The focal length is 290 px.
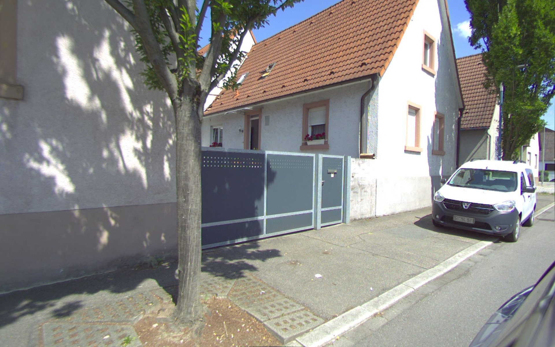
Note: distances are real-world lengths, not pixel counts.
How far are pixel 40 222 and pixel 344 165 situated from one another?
6.17m

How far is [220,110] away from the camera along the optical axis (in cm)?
1405

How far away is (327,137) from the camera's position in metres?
9.67

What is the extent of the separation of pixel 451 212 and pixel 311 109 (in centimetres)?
557

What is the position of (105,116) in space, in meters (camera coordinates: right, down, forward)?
(-2.19, -0.67, 3.73)

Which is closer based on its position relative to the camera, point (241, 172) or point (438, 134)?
point (241, 172)

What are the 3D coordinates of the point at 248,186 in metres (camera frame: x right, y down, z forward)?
(-0.48, 0.30, 5.42)

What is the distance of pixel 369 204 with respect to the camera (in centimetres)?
804

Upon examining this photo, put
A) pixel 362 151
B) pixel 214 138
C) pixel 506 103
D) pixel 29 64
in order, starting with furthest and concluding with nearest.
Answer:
pixel 214 138
pixel 506 103
pixel 362 151
pixel 29 64

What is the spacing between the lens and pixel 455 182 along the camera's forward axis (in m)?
7.44

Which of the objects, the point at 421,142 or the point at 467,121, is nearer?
the point at 421,142

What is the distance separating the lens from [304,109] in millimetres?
10460

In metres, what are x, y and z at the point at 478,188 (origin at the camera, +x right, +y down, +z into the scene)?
(4.79, 0.43, 6.72)

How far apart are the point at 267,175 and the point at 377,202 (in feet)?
13.5

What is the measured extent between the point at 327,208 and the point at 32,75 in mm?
5839

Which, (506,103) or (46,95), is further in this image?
(506,103)

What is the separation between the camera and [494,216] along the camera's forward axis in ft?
20.0

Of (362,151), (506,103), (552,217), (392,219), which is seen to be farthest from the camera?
(506,103)

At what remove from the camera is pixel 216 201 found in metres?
4.99

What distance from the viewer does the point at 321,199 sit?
668 centimetres

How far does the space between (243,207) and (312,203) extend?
1.95 meters

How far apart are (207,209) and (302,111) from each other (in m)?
6.69

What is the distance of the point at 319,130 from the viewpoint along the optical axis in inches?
411
